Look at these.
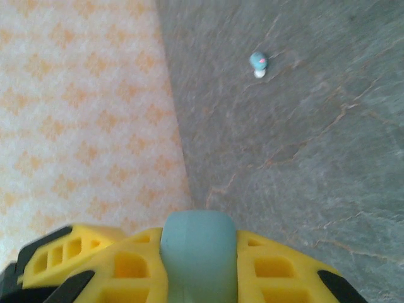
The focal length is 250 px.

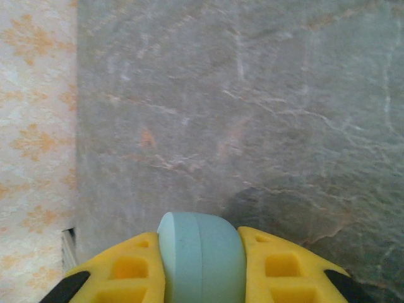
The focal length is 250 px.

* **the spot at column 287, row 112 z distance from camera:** 0.085 meters.
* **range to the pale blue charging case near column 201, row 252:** 0.068 meters.
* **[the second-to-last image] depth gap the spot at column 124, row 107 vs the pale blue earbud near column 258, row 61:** 0.372 meters.
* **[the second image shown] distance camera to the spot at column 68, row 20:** 0.326 meters.
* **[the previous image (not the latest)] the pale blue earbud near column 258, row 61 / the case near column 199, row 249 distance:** 0.246 meters.
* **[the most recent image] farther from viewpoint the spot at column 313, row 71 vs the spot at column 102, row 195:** The spot at column 102, row 195.
